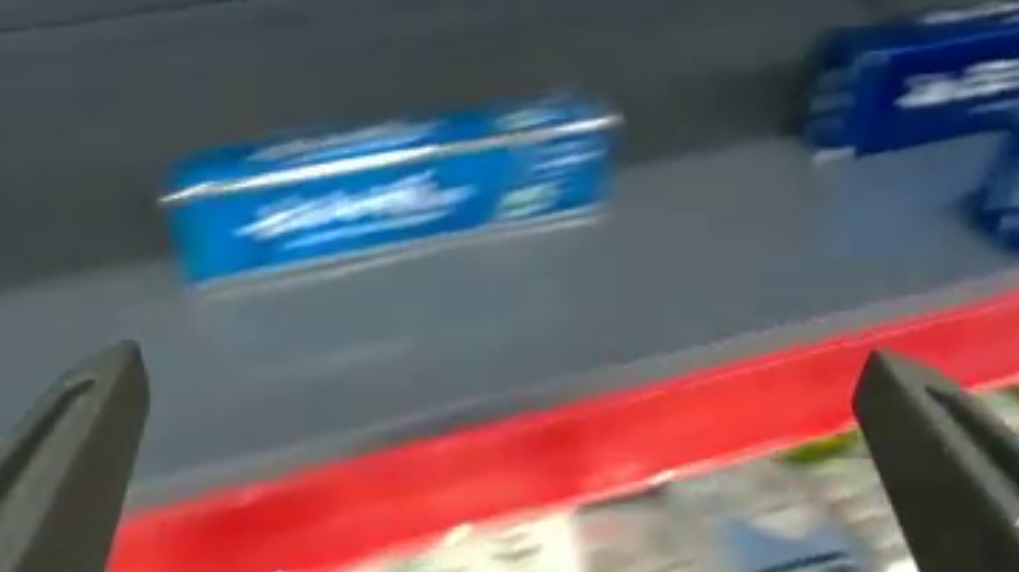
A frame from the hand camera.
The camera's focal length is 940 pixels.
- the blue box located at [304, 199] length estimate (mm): 193
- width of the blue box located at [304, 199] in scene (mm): 52
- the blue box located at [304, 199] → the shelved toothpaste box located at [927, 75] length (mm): 304
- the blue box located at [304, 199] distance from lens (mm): 392
